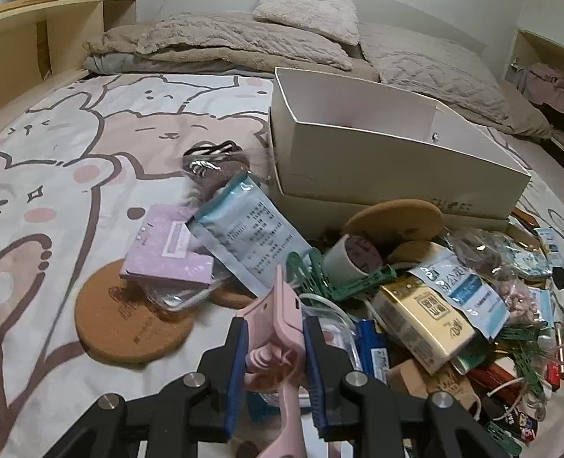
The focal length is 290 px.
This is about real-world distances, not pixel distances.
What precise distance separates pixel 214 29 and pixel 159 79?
0.24 m

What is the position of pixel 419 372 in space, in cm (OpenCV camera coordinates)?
(9.7, 9.7, 16.2)

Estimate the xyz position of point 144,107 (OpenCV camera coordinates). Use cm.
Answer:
(-27.4, -25.3, 49.4)

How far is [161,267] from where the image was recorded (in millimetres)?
185

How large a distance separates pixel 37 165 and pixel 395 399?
48.6 centimetres

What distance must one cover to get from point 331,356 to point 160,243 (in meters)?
0.17

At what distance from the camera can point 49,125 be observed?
0.39m

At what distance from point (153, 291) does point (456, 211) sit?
0.31 m

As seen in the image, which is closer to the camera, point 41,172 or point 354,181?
point 354,181

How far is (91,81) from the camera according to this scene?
590 millimetres

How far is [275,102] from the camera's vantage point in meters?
0.35

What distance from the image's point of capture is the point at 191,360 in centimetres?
16.9

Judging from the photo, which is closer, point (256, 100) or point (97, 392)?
point (97, 392)

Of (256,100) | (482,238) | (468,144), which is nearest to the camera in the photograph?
(482,238)

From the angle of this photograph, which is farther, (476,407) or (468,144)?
(468,144)

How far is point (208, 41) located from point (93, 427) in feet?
2.94

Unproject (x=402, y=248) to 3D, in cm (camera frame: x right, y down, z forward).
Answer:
(11.2, 1.7, 24.7)

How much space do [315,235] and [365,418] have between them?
0.22 metres

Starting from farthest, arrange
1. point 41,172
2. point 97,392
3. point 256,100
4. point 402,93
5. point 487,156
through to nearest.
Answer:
point 256,100 → point 402,93 → point 487,156 → point 41,172 → point 97,392

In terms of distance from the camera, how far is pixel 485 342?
18.0cm

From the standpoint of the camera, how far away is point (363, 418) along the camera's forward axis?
6.0cm

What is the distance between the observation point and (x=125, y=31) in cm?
65.8

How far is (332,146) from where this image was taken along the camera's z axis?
0.729ft
